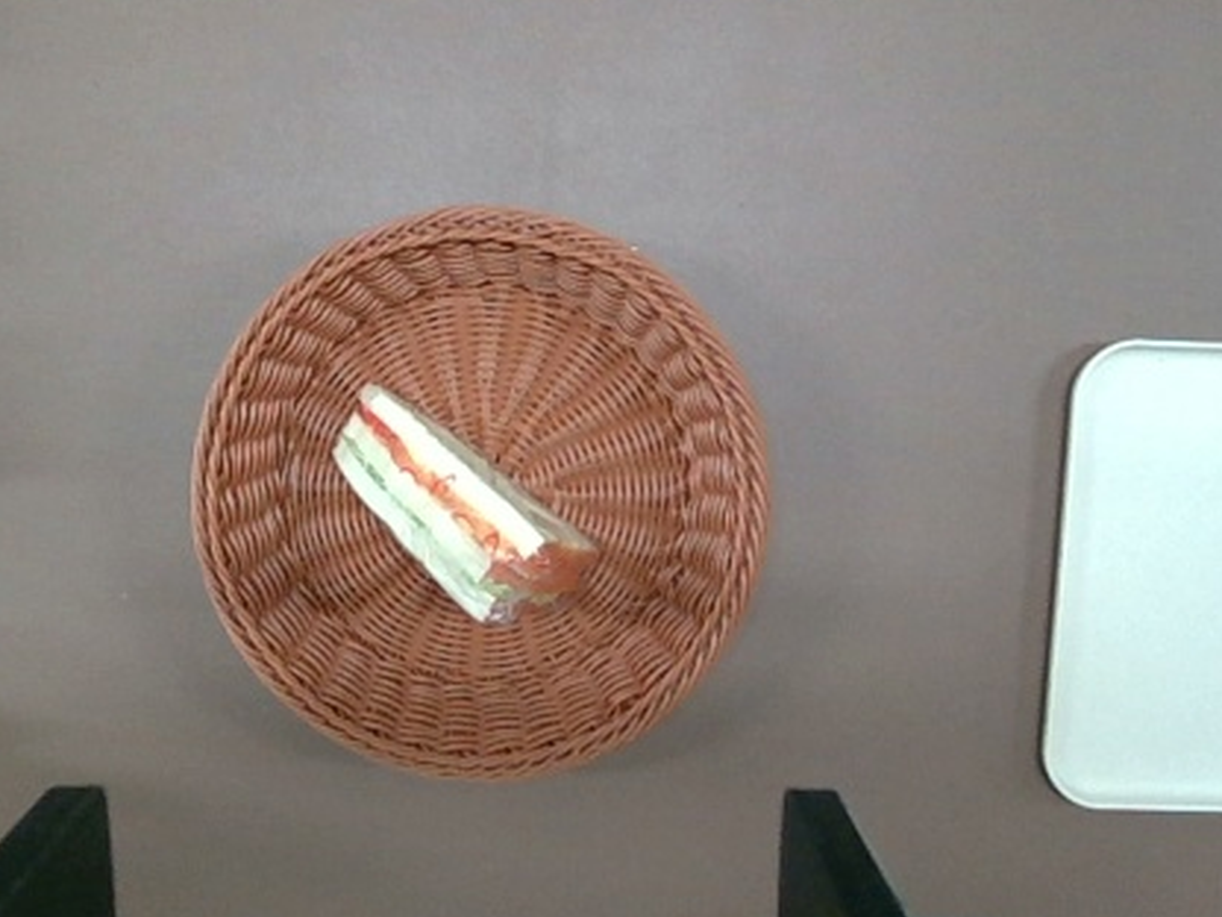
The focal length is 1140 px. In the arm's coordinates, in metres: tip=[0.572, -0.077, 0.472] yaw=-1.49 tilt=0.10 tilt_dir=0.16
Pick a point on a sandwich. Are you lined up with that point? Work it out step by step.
Sandwich: at (462, 509)
Going straight down, the gripper lands at: (516, 505)
Error right in the image ≈ -0.025 m
Error up in the image ≈ -0.002 m
Image right, in the arm's axes = (cos(yaw), sin(yaw)) = (cos(-1.49), sin(-1.49)) = (0.081, -0.997)
Image up, in the arm's axes = (-sin(yaw), cos(yaw)) = (0.997, 0.081)
Move = error right × image right + error up × image up = -0.025 × (0.081, -0.997) + (-0.002) × (0.997, 0.081) = (-0.004, 0.025) m
Target = tip + move = (0.572, -0.077) + (-0.004, 0.025) = (0.568, -0.052) m
Distance to move = √((-0.004)² + 0.025²) = 0.025 m
Lined up (within 0.02 m)? 0.025 ≥ 0.02, so no
